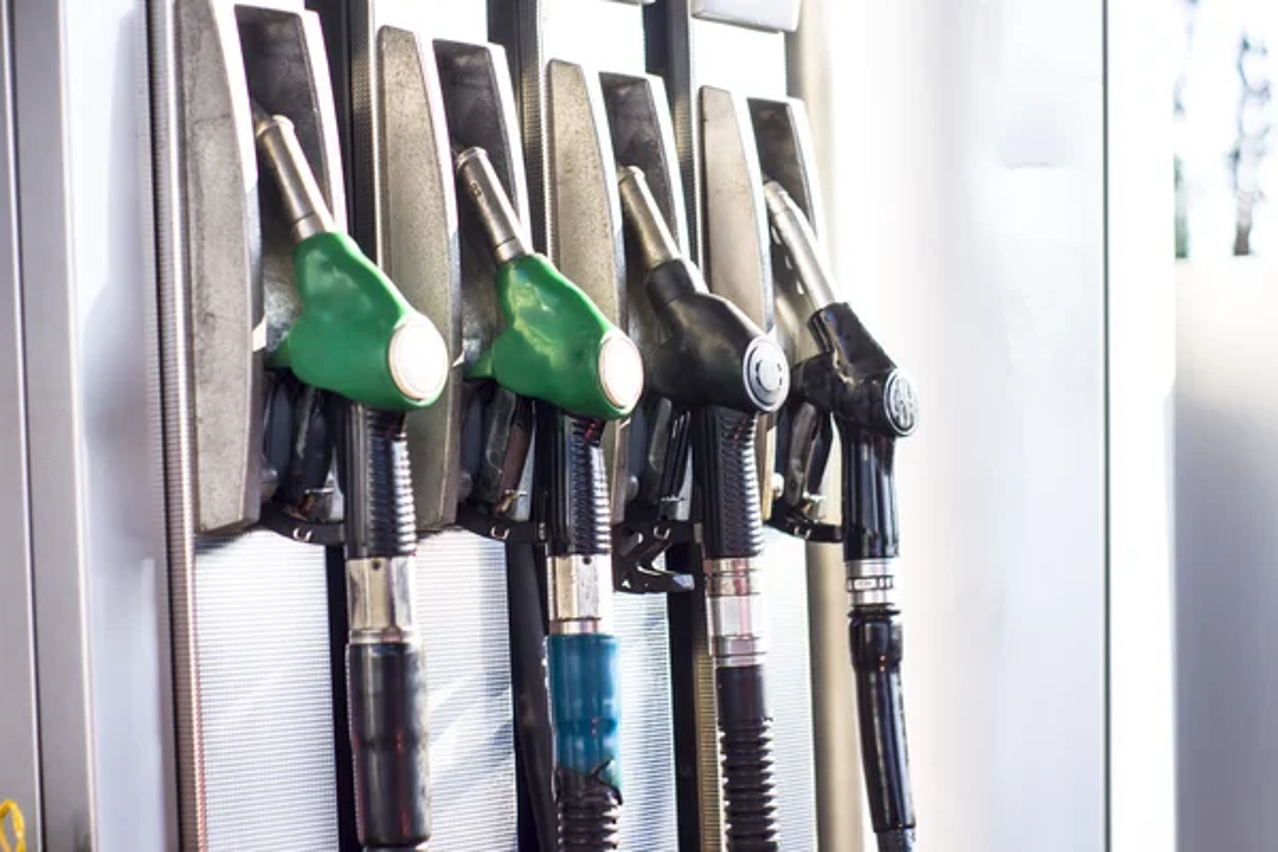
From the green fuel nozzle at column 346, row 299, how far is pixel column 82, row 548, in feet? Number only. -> 0.7
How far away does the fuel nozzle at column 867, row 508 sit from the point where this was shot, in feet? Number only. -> 6.4
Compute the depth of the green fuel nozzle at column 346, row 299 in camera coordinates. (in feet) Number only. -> 5.4
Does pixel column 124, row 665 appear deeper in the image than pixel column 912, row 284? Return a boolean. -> False
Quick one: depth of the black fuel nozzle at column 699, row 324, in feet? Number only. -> 6.1
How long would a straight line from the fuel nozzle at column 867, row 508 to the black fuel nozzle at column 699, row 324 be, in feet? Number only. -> 0.7
